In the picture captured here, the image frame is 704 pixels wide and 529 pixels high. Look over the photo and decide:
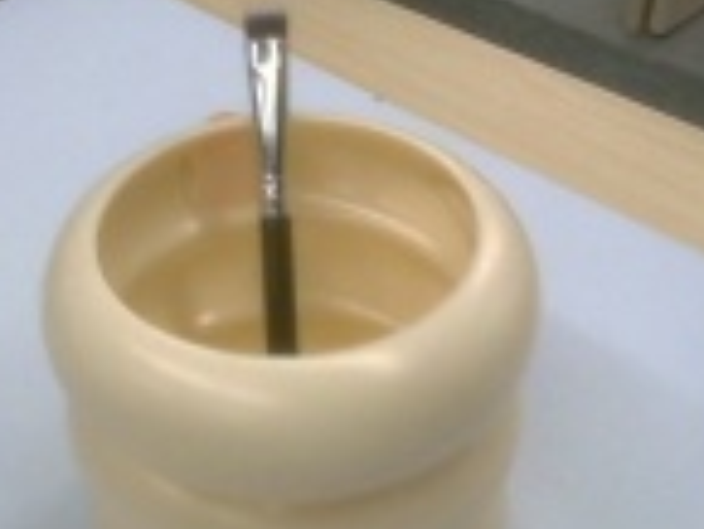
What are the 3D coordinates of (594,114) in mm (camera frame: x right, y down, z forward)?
(104, -66, 474)

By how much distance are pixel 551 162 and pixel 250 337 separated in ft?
0.69

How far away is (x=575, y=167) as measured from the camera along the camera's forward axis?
0.44 m

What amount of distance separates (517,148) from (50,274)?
27.5 cm

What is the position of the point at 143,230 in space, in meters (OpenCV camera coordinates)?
(-0.048, -0.008, 0.238)

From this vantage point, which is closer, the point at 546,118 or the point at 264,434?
the point at 264,434

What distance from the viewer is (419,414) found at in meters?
0.20

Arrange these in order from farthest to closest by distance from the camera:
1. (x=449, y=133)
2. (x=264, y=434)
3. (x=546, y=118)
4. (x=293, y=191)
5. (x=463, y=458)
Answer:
(x=546, y=118) > (x=449, y=133) > (x=293, y=191) > (x=463, y=458) > (x=264, y=434)

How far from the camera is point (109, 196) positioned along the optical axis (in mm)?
223

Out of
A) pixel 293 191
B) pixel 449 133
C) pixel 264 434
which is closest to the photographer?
pixel 264 434

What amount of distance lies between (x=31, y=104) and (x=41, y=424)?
0.18m

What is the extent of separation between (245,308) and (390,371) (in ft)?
0.29

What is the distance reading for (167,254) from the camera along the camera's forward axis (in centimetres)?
25.2

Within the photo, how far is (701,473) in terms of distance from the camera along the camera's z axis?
0.976 ft

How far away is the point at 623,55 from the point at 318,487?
1.75 meters

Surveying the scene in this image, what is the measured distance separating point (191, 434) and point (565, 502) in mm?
133

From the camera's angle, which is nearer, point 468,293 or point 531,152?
point 468,293

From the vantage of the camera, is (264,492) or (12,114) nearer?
(264,492)

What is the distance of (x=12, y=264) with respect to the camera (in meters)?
0.36

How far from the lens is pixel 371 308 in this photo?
274 mm

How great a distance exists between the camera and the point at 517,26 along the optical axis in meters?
1.90

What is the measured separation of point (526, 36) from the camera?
1881 millimetres

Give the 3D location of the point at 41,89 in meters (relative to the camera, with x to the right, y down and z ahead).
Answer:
(-0.134, -0.076, 0.442)
